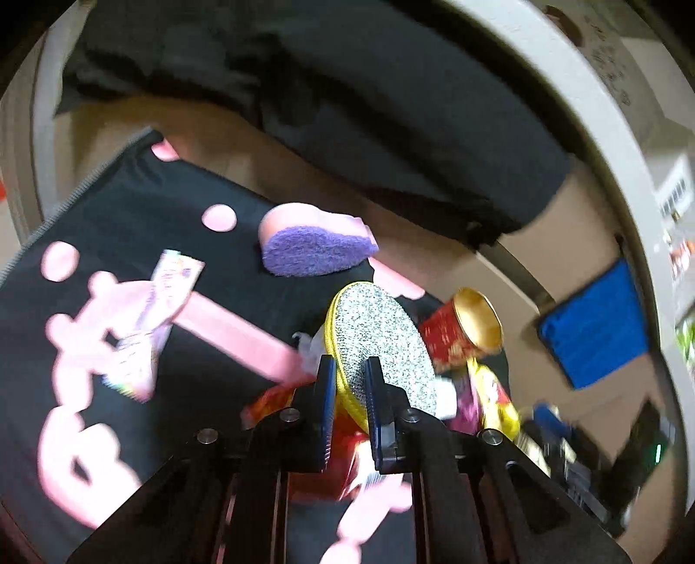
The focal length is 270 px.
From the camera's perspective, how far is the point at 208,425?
142 mm

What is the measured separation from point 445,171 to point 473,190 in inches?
1.06

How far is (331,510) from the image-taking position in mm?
142

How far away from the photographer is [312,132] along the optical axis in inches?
6.96

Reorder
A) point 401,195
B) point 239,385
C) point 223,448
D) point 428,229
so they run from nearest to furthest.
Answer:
point 223,448 < point 239,385 < point 401,195 < point 428,229

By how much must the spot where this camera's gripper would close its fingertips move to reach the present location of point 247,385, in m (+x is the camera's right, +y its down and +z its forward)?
(-0.072, 0.031, 0.042)

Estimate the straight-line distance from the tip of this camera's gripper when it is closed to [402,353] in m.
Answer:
0.046

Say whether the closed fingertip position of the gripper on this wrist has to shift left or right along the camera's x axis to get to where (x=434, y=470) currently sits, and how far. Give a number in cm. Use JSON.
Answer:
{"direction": "right", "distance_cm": 2.1}

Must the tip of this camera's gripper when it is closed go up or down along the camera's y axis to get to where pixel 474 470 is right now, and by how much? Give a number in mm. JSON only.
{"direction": "down", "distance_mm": 18}

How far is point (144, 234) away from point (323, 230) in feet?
0.541

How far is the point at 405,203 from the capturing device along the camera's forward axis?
214 millimetres

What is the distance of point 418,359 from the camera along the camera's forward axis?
17.2cm

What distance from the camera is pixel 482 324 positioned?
0.229 metres

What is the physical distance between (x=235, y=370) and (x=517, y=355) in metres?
0.410

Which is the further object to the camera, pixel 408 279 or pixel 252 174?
pixel 408 279

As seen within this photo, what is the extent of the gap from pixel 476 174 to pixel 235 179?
0.788 ft

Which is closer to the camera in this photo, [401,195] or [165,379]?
[165,379]

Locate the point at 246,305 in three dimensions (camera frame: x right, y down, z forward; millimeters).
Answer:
(-84, 11, 207)

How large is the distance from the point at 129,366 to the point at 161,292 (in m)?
0.060

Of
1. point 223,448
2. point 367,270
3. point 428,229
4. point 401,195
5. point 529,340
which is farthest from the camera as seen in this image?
point 529,340

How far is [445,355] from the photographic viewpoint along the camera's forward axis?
0.728 feet

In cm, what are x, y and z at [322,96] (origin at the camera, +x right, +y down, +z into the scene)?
(-2.0, -14.4, 15.6)

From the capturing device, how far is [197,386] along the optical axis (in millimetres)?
152

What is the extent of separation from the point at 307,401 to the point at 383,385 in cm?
3.0

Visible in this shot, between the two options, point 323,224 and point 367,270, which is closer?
point 323,224

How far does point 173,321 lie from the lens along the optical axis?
16.6cm

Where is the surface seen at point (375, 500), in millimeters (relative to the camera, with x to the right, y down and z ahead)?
(20, 160, 160)
